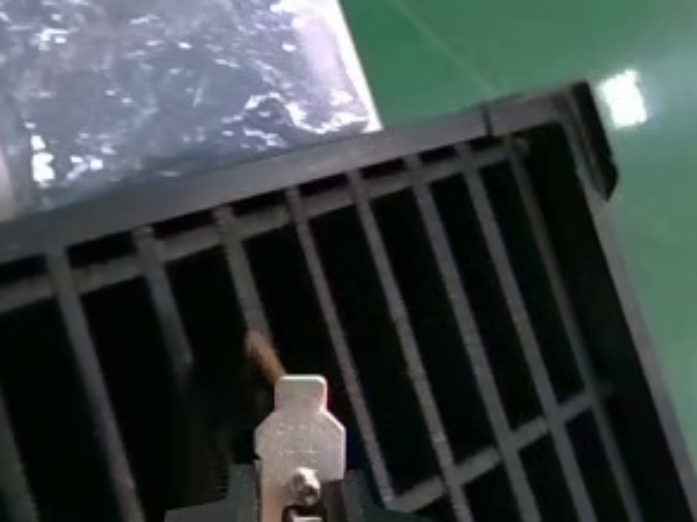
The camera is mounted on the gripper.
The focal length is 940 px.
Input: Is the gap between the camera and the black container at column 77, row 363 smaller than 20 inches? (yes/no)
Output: yes
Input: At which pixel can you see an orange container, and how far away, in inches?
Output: can't see any orange container
